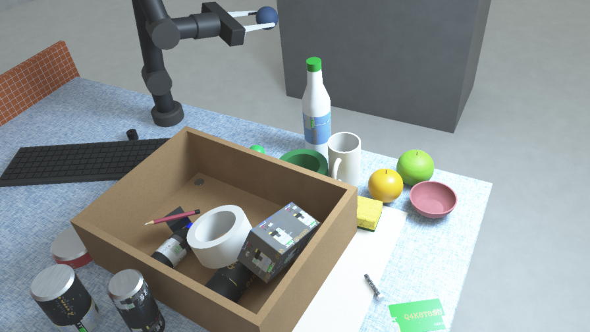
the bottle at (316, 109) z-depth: 97.0cm.
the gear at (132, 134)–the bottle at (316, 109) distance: 47.8cm.
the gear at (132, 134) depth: 114.6cm.
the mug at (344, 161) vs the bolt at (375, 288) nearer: The bolt.
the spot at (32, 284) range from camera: 71.0cm.
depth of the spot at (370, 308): 77.1cm.
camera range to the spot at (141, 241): 91.2cm.
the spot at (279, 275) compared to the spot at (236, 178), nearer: The spot at (279, 275).
